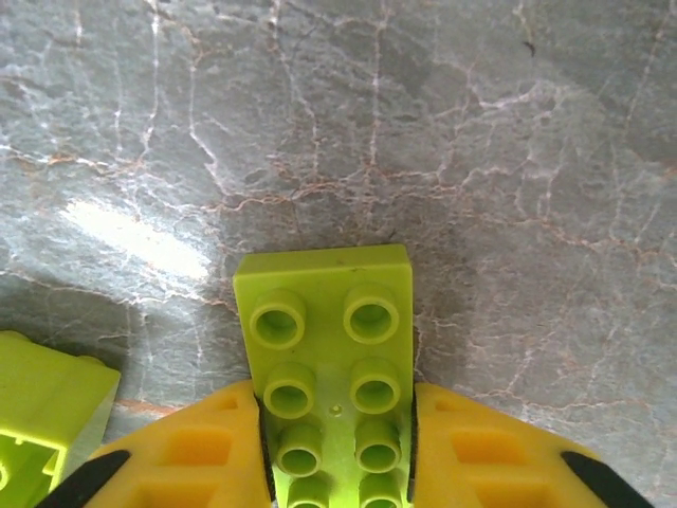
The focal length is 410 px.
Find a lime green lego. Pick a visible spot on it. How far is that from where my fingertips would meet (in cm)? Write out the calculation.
Where the fingertips would meet: pixel (344, 406), depth ≈ 9.3 cm
Lime green lego: pixel (325, 314), depth ≈ 7.4 cm
Forward = object depth − fingertip depth = 7.4 − 9.3 = -1.9 cm
Right of the fingertips ≈ -0.3 cm
Down from the fingertips ≈ -2.4 cm
Straight-line distance = √(forward² + right² + down²) = √((-1.9)² + (-0.3)² + (-2.4)²) = 3.1 cm
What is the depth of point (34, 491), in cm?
7.9
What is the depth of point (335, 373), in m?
0.078
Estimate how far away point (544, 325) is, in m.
0.087
